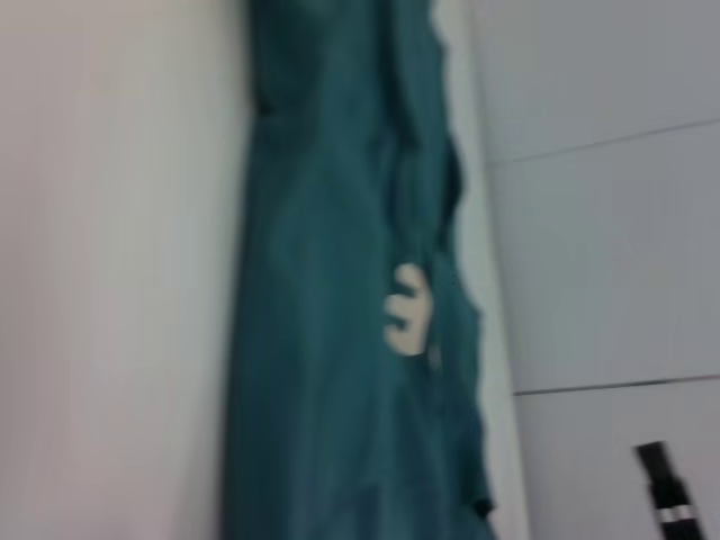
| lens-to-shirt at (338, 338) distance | 28.7 centimeters |
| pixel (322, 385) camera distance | 26.1 centimeters |
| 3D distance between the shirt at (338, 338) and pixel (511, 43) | 104.3 centimeters |
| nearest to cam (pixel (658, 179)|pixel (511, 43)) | pixel (658, 179) |
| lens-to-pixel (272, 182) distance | 25.4 centimeters |
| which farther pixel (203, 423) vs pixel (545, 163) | pixel (545, 163) |
